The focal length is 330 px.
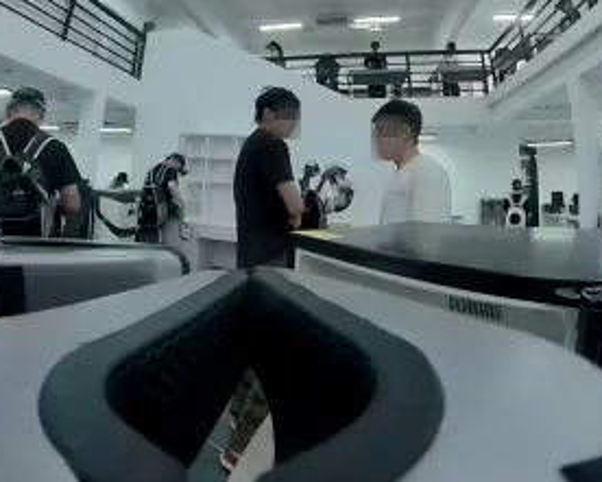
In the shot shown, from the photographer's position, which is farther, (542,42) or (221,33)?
(221,33)

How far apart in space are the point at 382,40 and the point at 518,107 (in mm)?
3204

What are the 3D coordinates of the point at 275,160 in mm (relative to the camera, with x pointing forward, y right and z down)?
(1374, -103, -335)

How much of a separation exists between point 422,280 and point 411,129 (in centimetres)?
113.9

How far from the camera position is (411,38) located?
18.772 feet

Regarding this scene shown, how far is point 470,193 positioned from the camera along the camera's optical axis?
17.485 ft

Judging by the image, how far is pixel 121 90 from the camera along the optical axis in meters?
3.897

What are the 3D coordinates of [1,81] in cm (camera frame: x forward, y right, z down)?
(284.1, -385.9, -170.2)

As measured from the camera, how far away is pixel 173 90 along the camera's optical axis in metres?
4.022

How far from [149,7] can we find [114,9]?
3.060 feet

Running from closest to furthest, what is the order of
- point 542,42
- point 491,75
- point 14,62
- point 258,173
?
point 258,173, point 14,62, point 542,42, point 491,75

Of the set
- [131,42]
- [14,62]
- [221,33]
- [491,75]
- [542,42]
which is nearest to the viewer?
[14,62]

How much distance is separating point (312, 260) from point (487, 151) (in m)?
5.854

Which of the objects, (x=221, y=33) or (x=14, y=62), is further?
(x=221, y=33)

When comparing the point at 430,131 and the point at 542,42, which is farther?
the point at 430,131

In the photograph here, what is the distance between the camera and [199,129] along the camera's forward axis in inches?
155.55

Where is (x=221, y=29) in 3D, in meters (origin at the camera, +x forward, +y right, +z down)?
(5.291, -1.501, -4.002)

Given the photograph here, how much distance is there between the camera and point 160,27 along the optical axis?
4.600 metres

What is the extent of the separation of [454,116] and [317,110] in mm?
2526

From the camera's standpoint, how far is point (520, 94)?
380.3 centimetres

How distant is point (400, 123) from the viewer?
51.92 inches

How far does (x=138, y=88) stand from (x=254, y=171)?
13.334 feet

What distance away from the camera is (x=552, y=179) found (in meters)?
5.174
